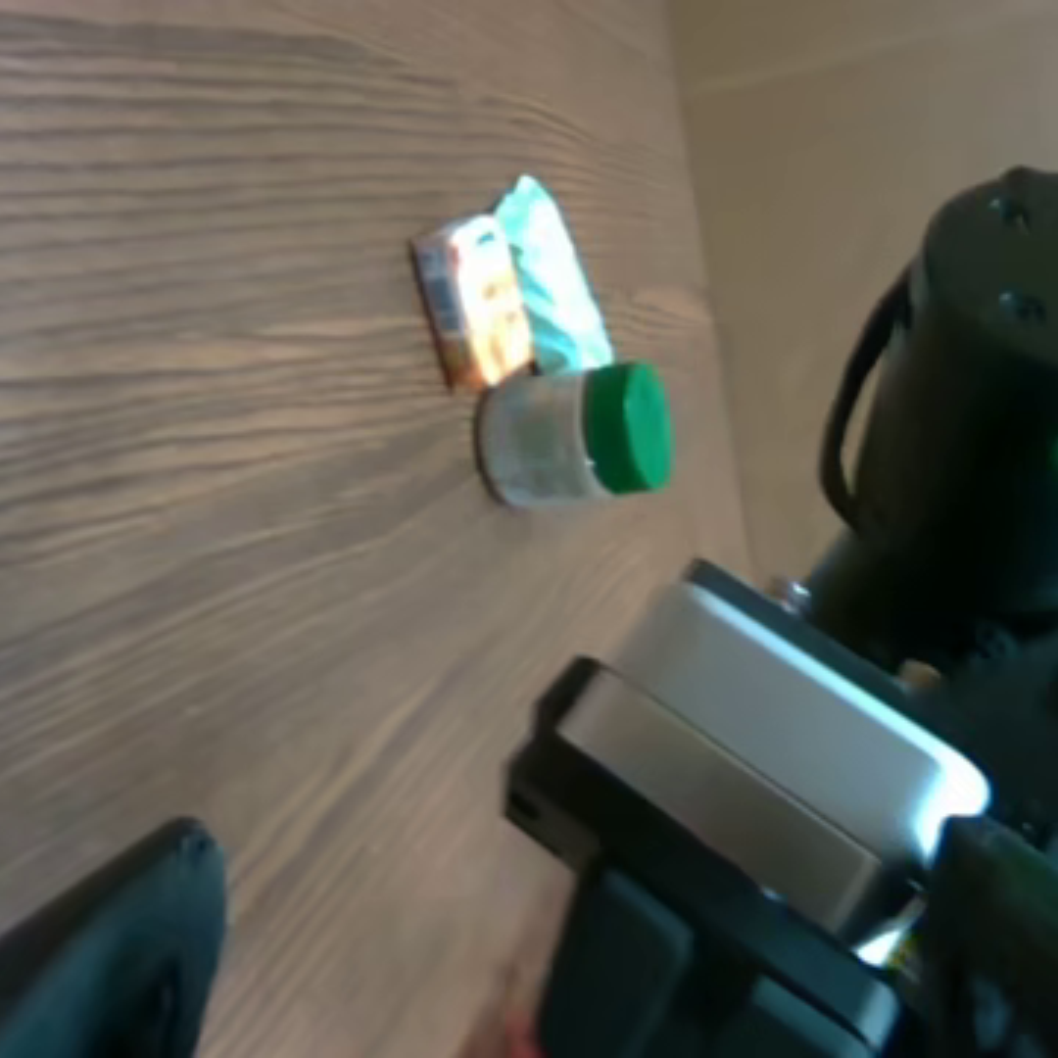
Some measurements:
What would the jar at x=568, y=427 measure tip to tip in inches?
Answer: Physically, the jar at x=568, y=427 is about 3.8 inches in length.
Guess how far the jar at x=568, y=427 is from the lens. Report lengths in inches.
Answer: The z-distance from the camera to the jar at x=568, y=427 is 18.2 inches.
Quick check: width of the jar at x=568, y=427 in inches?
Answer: The jar at x=568, y=427 has a width of 2.5 inches.
